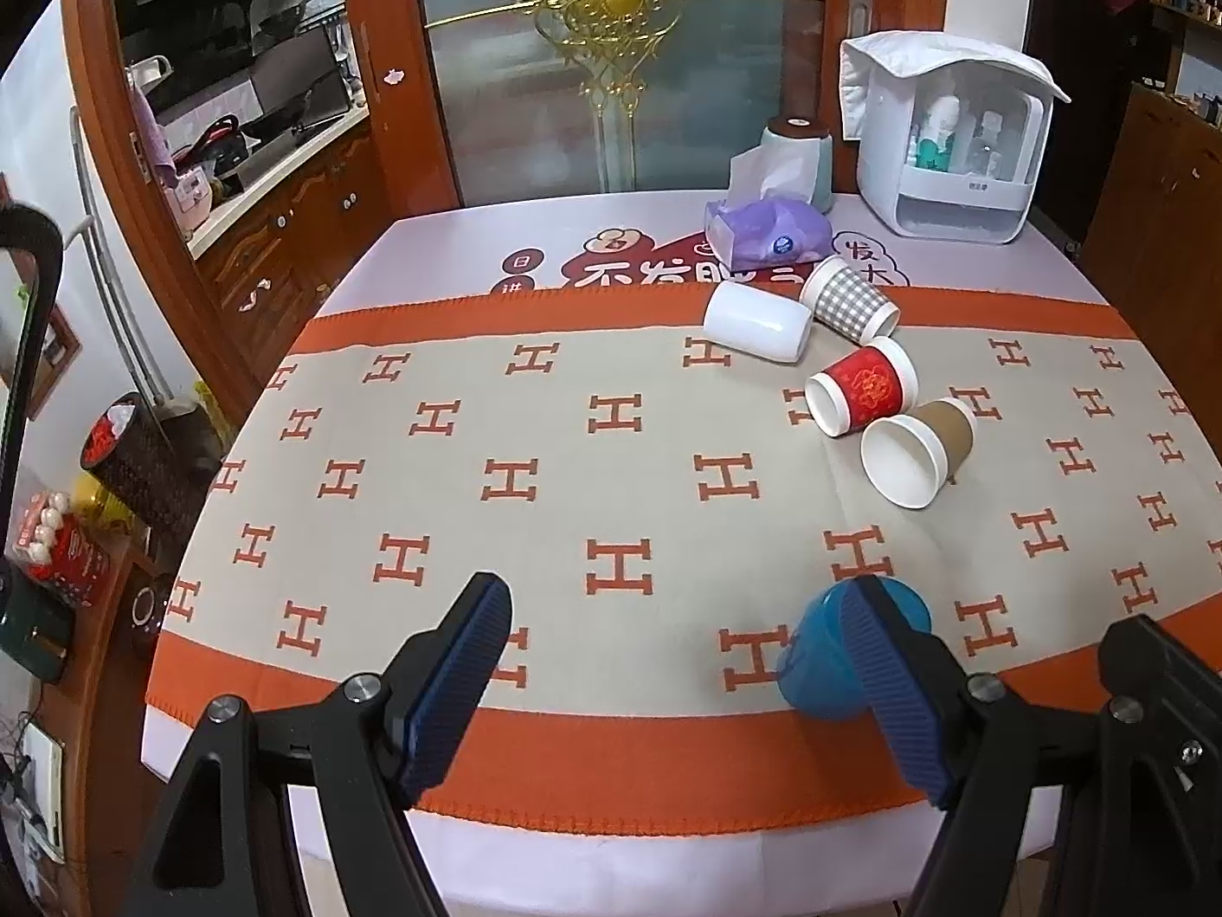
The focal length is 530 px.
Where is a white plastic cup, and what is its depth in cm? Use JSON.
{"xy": [752, 320], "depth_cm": 51.6}
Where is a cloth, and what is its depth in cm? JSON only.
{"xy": [901, 51], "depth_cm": 53.4}
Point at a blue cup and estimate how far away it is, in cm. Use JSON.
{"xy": [820, 684], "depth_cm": 27.6}
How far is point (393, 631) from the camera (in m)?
0.355
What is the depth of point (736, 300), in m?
0.520
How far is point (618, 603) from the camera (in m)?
0.377
